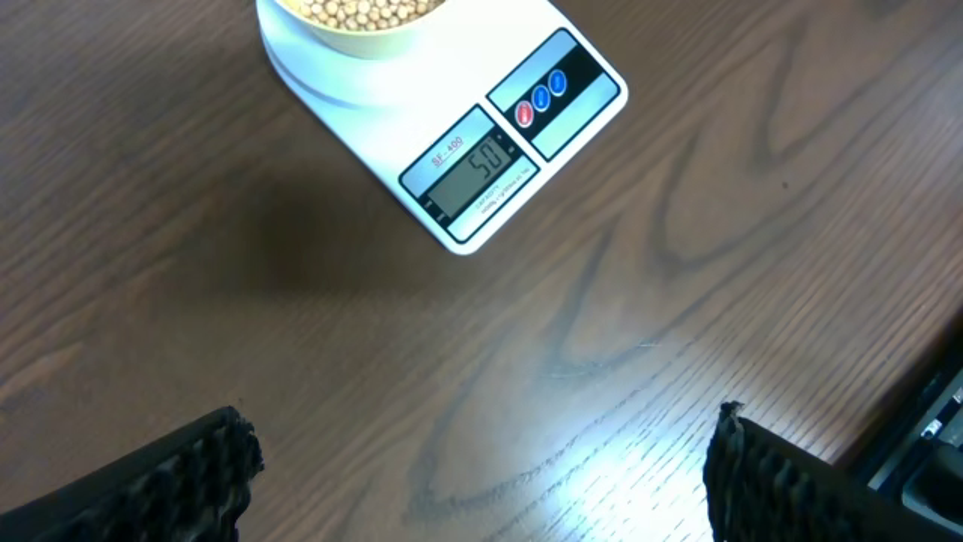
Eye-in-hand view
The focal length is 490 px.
by how far is the scale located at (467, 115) above or below the gripper axis in the wrist cam image
(Unit: mm) Format: JSON Count up as positive.
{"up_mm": 28}
Along the approach direction, how far must the gripper still advance to reach the scale in mm? Format: JSON
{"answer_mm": 233}
Tell me if the scale is further right than the fingers. Format: JSON
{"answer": false}
